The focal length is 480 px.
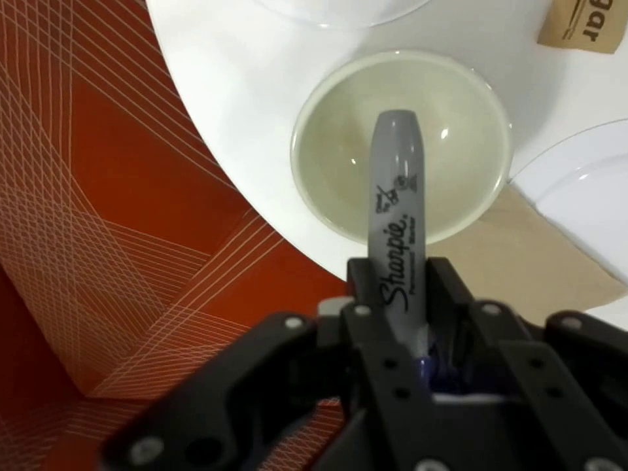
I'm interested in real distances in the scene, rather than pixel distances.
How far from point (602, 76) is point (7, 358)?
0.89 m

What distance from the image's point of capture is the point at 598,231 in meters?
0.37

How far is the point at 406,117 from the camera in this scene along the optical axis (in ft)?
0.57

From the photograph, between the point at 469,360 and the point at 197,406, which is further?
the point at 469,360

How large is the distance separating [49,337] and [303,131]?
0.82 metres

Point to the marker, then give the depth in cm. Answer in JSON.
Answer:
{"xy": [398, 176], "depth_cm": 16.7}

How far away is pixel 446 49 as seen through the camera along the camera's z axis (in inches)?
11.92

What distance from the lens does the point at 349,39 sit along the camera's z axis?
305 millimetres

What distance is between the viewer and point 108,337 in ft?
2.87

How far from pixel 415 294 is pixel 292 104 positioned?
212 millimetres

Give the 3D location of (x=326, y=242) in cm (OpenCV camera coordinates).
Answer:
(1.0, 0.6, 39.8)

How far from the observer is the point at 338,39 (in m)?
0.30

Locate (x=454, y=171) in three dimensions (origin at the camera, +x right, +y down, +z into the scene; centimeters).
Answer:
(9.4, -4.3, 32.2)

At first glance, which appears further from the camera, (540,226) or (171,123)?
(171,123)

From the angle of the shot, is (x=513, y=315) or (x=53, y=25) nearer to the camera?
(x=513, y=315)

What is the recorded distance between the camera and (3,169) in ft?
2.25

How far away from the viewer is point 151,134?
24.84 inches

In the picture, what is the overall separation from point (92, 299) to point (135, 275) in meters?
0.11
